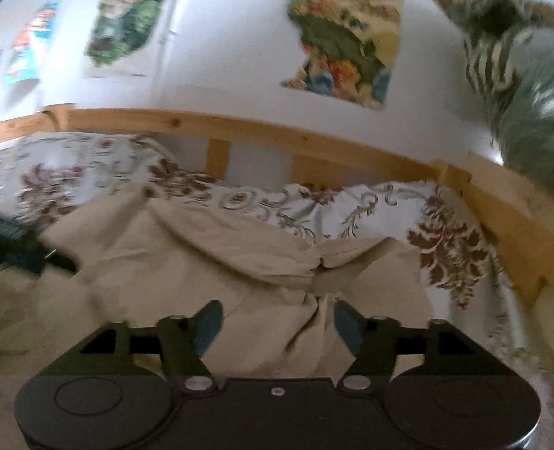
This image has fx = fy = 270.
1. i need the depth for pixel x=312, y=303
About 10.3 inches.
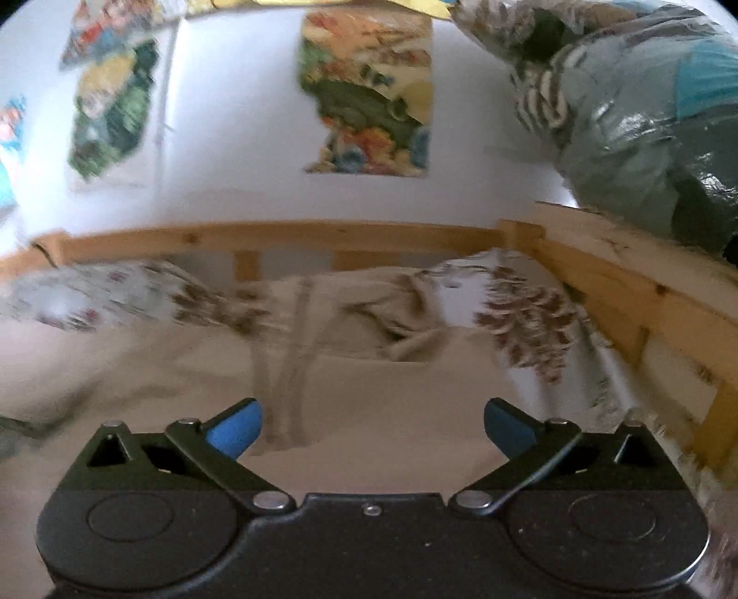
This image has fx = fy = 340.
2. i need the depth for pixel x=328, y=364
About 15.6 inches.
